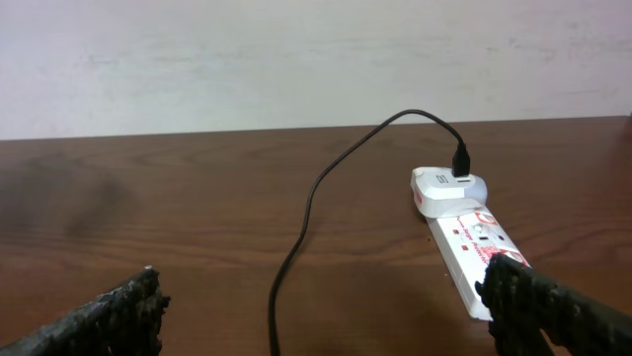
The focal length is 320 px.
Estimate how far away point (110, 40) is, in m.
0.55
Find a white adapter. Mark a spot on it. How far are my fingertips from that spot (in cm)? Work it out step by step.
Where the fingertips would meet: at (312, 294), depth: about 9.5 cm
White adapter: at (470, 235), depth: about 31.3 cm
Ahead = object depth - fingertip depth = 31.3 - 9.5 = 21.8 cm
Right of the fingertips: about 15.5 cm
Down from the fingertips: about 2.3 cm
Distance = sqrt(ahead^2 + right^2 + down^2) = sqrt(21.8^2 + 15.5^2 + 2.3^2) = 26.8 cm
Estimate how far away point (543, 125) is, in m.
0.58
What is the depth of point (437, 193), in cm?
32.6
